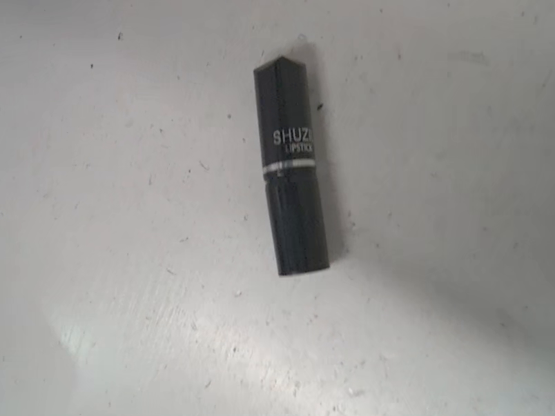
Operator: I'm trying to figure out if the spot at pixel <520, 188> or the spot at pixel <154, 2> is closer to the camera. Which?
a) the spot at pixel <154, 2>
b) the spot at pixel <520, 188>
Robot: b
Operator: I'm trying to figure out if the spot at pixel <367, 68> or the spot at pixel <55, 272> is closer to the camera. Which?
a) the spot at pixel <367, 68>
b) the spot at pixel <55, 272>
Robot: a
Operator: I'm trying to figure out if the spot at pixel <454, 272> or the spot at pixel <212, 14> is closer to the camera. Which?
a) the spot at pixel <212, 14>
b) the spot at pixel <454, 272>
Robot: b
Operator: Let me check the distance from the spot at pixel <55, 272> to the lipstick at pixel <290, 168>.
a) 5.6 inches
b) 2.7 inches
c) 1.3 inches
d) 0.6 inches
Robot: a
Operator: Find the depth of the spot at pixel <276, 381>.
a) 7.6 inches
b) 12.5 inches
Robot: a
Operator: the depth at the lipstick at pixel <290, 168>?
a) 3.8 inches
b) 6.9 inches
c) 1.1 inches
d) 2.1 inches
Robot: b
